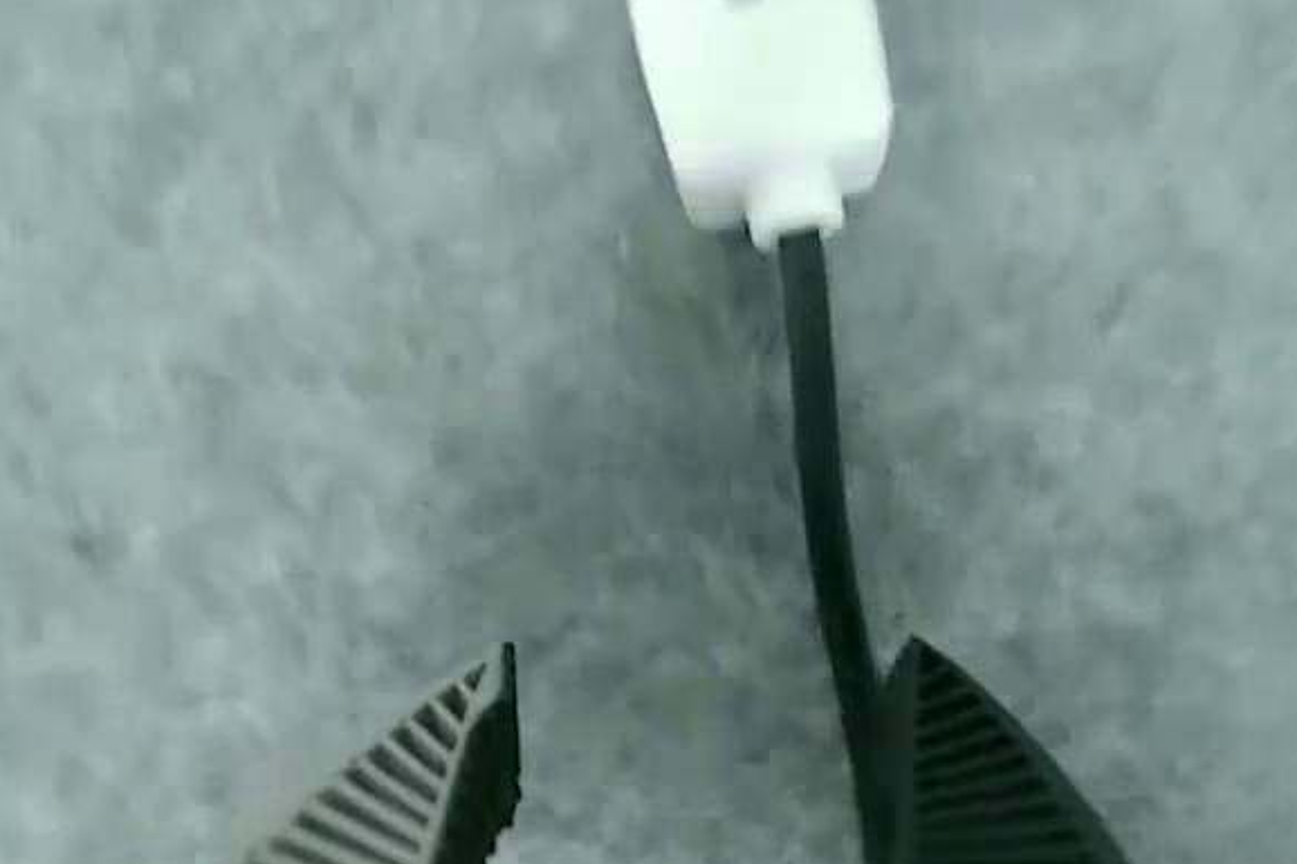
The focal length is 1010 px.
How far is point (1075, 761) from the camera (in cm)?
13.4
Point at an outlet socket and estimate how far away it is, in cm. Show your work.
Position in the image: (761, 95)
Edge pixels: (653, 113), (886, 67)
Apparent size = sqrt((886 - 653)^2 + (113 - 67)^2) = 237 px
Real size ≈ 2.9 cm
Distance from the camera = focal length * real size / apparent size = 1010 * 2.9 / 237 = 12.4 cm
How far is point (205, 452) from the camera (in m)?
0.163
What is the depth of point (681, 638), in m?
0.144
